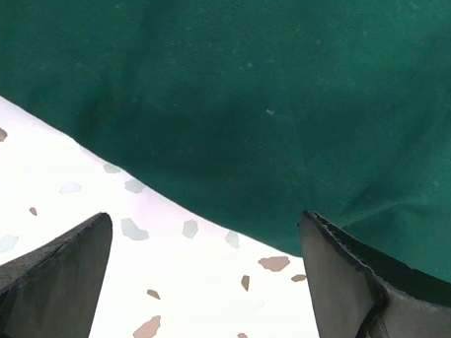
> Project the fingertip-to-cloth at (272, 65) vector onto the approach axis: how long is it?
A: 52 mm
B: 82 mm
B
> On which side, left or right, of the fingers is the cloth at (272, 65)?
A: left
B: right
B
